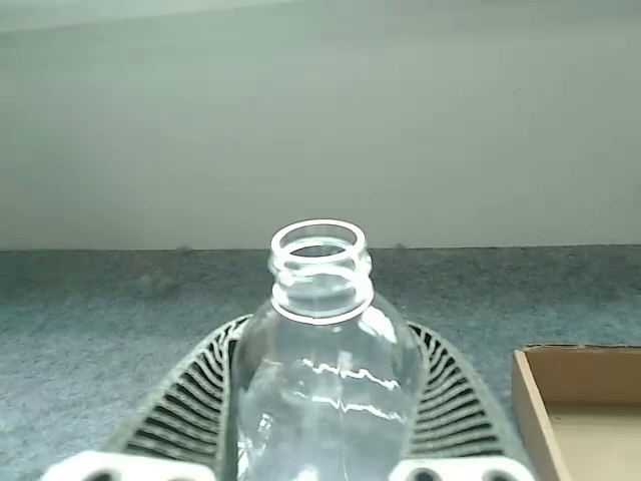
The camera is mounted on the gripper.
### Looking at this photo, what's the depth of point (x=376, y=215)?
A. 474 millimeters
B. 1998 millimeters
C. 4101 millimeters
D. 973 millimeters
A

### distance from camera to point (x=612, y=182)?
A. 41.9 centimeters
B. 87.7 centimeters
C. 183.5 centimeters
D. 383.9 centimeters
A

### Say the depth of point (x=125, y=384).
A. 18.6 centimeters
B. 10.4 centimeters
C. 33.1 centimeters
C

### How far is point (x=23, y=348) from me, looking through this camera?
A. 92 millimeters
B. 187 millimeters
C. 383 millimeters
C

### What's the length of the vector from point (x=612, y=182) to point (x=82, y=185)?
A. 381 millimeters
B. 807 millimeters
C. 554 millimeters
C

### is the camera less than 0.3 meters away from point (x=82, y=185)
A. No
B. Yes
A

